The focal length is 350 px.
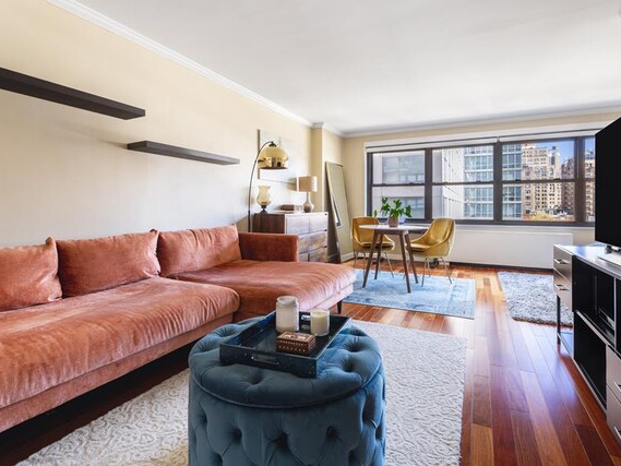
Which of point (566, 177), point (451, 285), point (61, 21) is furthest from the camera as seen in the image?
point (566, 177)

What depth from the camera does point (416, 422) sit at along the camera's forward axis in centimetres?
164

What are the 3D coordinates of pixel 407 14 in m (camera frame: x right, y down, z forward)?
(0.73, -1.65, 2.63)

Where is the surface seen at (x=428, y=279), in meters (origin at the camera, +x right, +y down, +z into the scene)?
(1.64, 0.65, 4.84)

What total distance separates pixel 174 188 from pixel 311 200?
296cm

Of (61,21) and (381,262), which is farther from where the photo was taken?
(381,262)

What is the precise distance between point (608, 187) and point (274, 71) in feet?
10.0

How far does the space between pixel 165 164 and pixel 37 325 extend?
1.99 m

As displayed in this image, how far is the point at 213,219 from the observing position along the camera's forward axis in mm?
3852

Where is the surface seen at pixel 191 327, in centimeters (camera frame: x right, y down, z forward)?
(-69, 55, 201)

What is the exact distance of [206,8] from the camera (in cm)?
253

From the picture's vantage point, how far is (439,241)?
4974 millimetres

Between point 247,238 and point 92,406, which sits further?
point 247,238

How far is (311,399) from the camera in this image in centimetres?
101

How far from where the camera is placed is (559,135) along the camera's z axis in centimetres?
543

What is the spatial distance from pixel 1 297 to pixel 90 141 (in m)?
1.30

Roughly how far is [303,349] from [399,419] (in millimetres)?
816

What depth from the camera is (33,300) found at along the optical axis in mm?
1932

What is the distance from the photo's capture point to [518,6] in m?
2.54

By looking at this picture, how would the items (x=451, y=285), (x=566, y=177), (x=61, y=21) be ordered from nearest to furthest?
(x=61, y=21)
(x=451, y=285)
(x=566, y=177)

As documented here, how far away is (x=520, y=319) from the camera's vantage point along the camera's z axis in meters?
3.13

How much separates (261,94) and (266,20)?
5.68 ft

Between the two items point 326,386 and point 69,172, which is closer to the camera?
point 326,386
